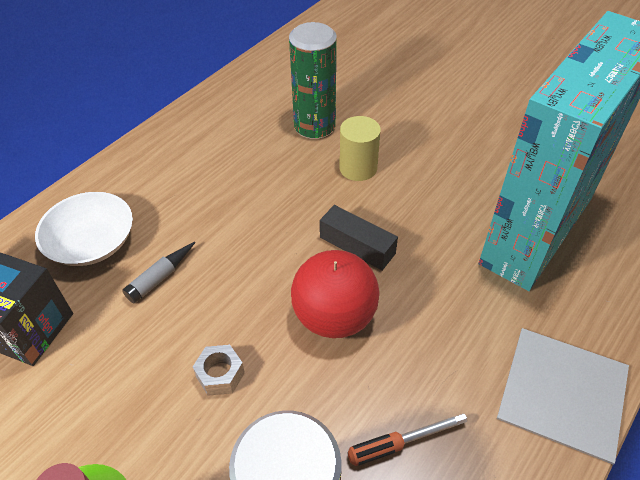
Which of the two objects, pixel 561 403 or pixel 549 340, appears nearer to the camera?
pixel 561 403

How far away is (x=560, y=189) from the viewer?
509 millimetres

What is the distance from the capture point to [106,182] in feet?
2.363

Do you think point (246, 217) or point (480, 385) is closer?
point (480, 385)

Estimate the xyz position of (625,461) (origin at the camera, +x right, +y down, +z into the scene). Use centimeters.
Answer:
(68.3, 49.5, 136.3)

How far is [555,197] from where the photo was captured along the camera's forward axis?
517mm

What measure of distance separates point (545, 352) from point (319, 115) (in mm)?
369

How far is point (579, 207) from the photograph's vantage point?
618 millimetres

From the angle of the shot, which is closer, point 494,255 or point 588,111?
point 588,111

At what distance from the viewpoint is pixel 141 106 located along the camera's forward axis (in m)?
2.186

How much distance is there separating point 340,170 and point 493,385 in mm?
307

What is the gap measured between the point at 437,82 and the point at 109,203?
1.513ft

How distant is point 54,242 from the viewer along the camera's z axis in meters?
0.648

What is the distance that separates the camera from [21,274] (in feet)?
1.773

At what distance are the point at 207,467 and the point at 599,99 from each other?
431mm

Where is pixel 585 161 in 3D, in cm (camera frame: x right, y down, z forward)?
(20.8, -6.1, 47.7)

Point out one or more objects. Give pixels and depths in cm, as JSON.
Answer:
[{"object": "block", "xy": [358, 237], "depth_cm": 62.5}, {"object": "nut", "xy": [213, 359], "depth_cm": 55.8}]

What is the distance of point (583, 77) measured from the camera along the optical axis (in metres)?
0.489
